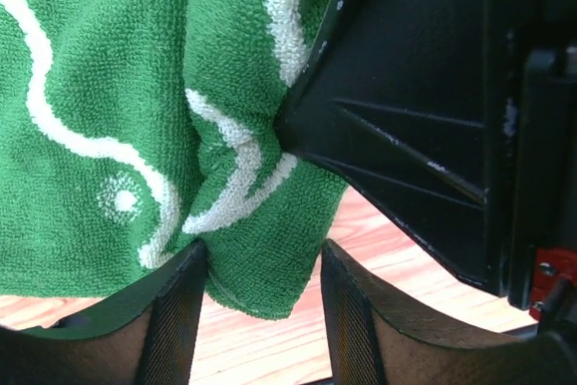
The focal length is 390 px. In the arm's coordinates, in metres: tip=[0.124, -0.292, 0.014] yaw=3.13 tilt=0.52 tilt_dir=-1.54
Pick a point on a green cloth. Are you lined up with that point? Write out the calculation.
Green cloth: at (115, 87)
Spot straight below the gripper: (261, 253)
Offset right in the picture ≈ -0.044 m
Offset up in the picture ≈ 0.061 m
Picture right, in the arm's axes = (cos(yaw), sin(yaw)) = (cos(3.13), sin(3.13)) = (-1.000, 0.012)
Picture up, in the arm's axes = (-sin(yaw), cos(yaw)) = (-0.012, -1.000)
Move = offset right × picture right + offset up × picture up = -0.044 × (-1.000, 0.012) + 0.061 × (-0.012, -1.000) = (0.043, -0.062) m
New position = tip + move = (0.124, -0.292) + (0.043, -0.062) = (0.167, -0.354) m
Distance to move = √(0.043² + (-0.062)²) = 0.075 m
Lined up (within 0.02 m)? 0.075 ≥ 0.02, so no
